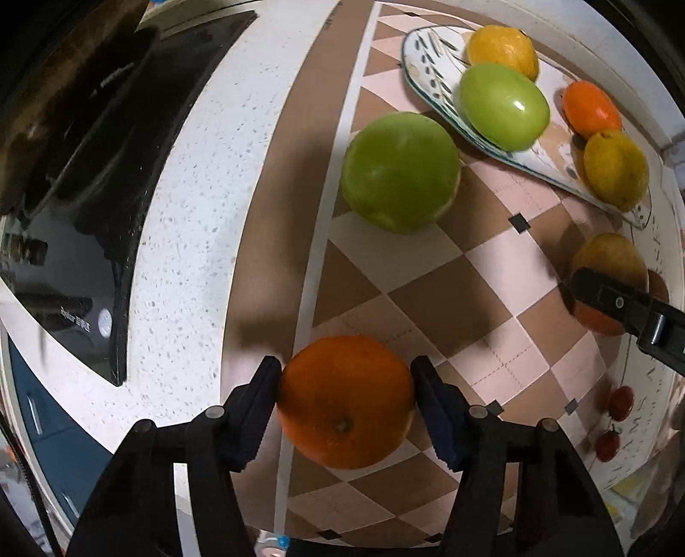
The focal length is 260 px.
**Question:** please estimate depth for point column 497, row 222
1: 8.0cm 2: 13.6cm 3: 22.8cm
**Answer:** 2: 13.6cm

**Question:** please estimate depth for point column 433, row 246
1: 66.0cm 2: 30.0cm 3: 145.1cm 4: 13.6cm
**Answer:** 4: 13.6cm

**Question:** please estimate depth for point column 343, row 321
1: 13.6cm 2: 27.4cm
**Answer:** 1: 13.6cm

**Question:** please estimate depth for point column 475, row 452
1: 9.4cm 2: 15.2cm 3: 5.8cm
**Answer:** 3: 5.8cm

**Question:** please estimate depth for point column 436, row 392
1: 4.0cm 2: 6.0cm 3: 13.7cm 4: 9.0cm
**Answer:** 4: 9.0cm

**Question:** please estimate depth for point column 224, row 251
1: 7.2cm 2: 14.2cm 3: 27.7cm
**Answer:** 2: 14.2cm

